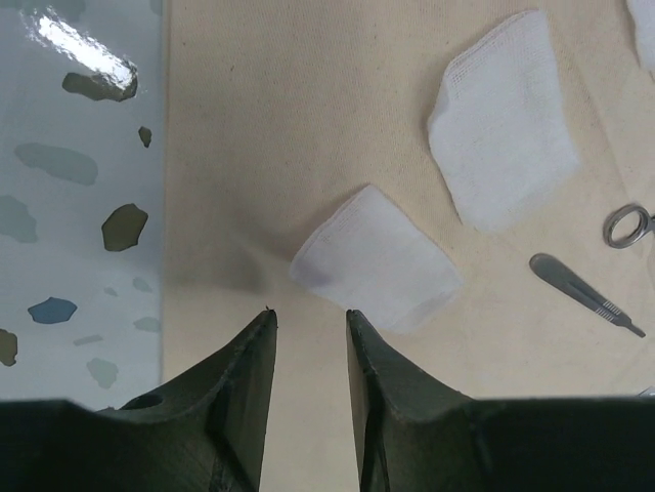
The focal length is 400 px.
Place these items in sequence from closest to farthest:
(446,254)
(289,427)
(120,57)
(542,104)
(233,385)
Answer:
1. (233,385)
2. (120,57)
3. (542,104)
4. (446,254)
5. (289,427)

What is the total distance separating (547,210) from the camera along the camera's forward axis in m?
0.173

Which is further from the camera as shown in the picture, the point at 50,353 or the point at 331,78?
the point at 50,353

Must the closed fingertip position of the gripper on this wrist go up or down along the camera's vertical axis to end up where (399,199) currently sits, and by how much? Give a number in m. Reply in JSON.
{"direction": "up", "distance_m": 0.043}

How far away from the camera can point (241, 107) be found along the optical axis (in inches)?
4.68

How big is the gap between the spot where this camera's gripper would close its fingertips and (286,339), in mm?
38

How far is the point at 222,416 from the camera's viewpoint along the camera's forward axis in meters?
0.068

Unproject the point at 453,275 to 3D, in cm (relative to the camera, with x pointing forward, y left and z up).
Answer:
(18.2, -5.5, -1.2)

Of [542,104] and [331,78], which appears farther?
[542,104]

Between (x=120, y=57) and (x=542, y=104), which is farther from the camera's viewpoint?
(x=542, y=104)

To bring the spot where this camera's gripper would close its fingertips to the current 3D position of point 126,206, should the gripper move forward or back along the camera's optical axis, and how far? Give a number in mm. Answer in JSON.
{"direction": "back", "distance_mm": 19}

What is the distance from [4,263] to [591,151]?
220 millimetres

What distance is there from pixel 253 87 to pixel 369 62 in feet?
0.118

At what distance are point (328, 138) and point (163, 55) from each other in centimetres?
5.3

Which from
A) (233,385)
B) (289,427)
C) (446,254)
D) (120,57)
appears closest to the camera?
(233,385)

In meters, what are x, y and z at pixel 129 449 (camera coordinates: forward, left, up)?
(0.043, 0.022, -0.022)

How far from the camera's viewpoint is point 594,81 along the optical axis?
5.57 inches

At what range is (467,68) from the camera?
12.7 cm

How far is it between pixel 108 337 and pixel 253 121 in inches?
4.14

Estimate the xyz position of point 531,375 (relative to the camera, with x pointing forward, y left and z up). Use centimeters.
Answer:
(25.2, -12.6, -8.0)

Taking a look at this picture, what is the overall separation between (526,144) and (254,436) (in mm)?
136

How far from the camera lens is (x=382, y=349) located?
10.5cm

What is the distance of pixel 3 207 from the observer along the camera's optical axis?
121 mm

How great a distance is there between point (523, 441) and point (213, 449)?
0.049 meters

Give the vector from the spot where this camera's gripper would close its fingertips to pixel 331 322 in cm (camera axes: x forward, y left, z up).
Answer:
(3.2, -0.7, -0.9)

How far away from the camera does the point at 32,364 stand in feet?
0.514

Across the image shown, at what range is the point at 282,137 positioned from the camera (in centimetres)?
12.7
